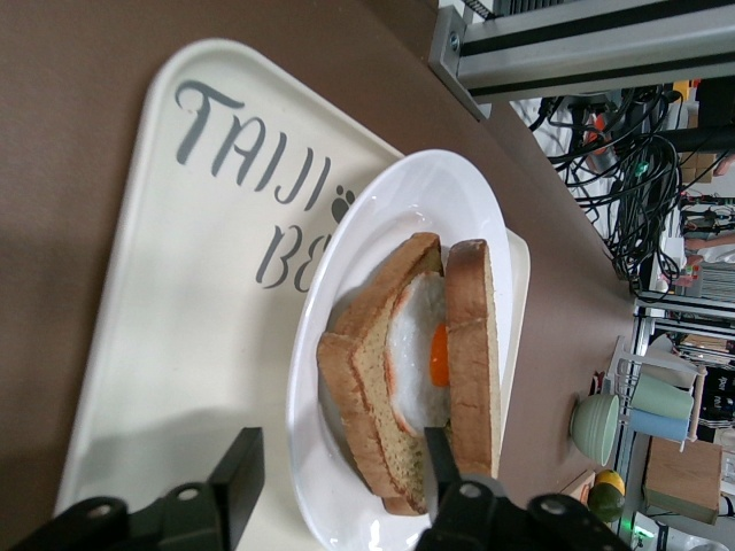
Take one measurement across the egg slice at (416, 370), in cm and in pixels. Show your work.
True span ≈ 8.5 cm
Opposite edges: (412, 280), (420, 436)
Apparent span = √((420 - 412)² + (436 - 280)²) = 156 px
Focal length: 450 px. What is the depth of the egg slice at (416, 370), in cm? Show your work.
Distance = focal length · true span / apparent span = 450 · 8.5 / 156 = 24.5 cm
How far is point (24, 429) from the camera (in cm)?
13.1
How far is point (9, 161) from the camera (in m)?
0.120
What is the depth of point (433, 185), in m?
0.255
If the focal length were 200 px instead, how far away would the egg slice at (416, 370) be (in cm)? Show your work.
Distance = focal length · true span / apparent span = 200 · 8.5 / 156 = 10.9 cm
